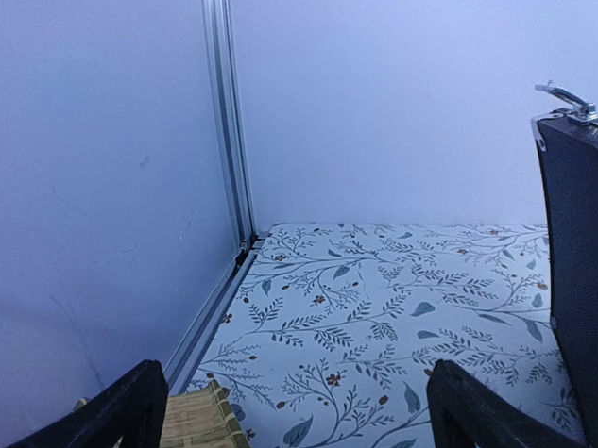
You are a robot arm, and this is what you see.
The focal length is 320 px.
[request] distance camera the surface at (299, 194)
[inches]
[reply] 20.4in.
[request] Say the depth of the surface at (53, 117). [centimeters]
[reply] 17.7cm.
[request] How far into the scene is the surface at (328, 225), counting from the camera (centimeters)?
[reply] 52.4cm.
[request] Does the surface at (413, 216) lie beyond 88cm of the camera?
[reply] No.
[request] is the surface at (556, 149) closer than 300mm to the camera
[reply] Yes.
